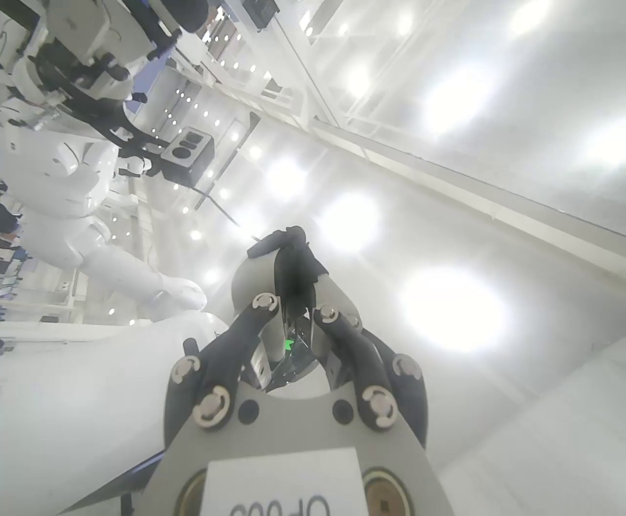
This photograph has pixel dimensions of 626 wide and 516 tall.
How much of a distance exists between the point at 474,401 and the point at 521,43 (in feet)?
16.612

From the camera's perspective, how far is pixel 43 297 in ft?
15.422

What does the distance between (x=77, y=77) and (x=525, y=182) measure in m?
4.293

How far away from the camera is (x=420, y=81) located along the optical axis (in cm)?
381.7

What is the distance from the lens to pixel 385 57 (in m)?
4.283

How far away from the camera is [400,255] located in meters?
4.038

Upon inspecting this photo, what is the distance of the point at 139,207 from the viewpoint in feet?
19.978

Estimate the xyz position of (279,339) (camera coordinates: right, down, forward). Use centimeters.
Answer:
(-0.9, 3.6, 9.5)

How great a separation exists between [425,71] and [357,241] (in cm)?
312.7

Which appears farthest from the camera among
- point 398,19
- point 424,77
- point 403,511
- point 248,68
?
point 248,68

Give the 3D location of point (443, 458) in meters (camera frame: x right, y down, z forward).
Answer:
(2.113, 3.003, 3.236)

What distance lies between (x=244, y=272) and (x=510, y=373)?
4.684 m

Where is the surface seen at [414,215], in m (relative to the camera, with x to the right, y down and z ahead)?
(2.095, -0.761, 4.024)

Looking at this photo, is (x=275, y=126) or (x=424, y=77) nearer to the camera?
(x=424, y=77)

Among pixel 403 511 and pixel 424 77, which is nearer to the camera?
pixel 403 511

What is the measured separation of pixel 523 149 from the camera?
9.535 ft

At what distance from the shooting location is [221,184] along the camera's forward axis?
19.722ft

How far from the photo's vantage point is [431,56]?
3701 millimetres

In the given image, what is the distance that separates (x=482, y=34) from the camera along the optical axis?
3210 millimetres

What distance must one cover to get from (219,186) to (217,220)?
1.130m

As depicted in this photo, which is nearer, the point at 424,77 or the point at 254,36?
the point at 424,77

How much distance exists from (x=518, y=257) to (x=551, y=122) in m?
1.763

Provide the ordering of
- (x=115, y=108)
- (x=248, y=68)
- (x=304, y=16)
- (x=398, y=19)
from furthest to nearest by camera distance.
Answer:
(x=248, y=68) > (x=304, y=16) > (x=398, y=19) > (x=115, y=108)
